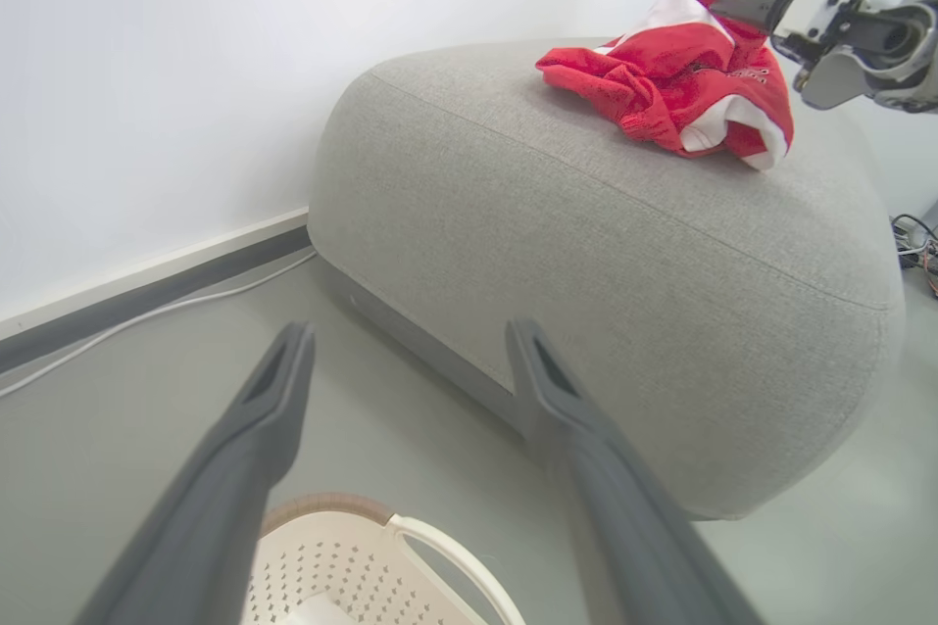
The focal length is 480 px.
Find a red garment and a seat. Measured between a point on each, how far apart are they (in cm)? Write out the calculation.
Red garment: at (674, 82), depth ≈ 39.8 cm
Seat: at (574, 249), depth ≈ 39.1 cm
Difference in the image plane ≈ 16.8 cm
Depth difference = 39.8 - 39.1 = 0.7 cm
Total distance = √(difference in the image plane² + depth difference²) = √(16.8² + 0.7²) = 16.8 cm
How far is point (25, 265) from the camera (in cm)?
47.8
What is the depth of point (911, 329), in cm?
103.0
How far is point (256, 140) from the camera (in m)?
0.616
